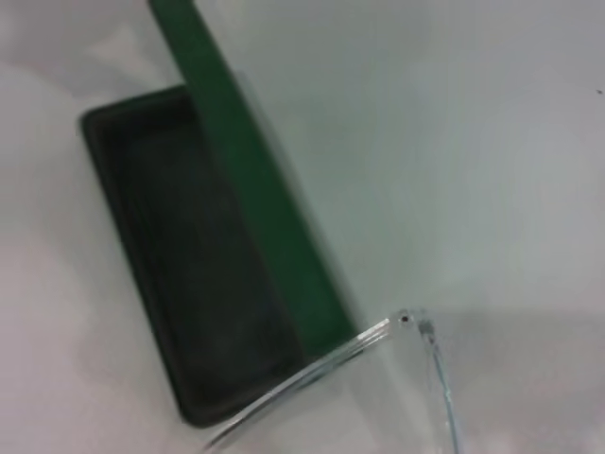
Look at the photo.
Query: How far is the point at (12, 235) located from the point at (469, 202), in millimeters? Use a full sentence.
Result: The actual distance between the point at (12, 235) and the point at (469, 202) is close to 233 mm.
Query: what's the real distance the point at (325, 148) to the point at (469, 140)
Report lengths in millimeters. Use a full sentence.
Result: Measured point to point, the point at (325, 148) and the point at (469, 140) are 84 mm apart.
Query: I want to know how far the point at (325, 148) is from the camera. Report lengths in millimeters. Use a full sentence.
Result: Looking through the camera, the point at (325, 148) is about 317 mm away.
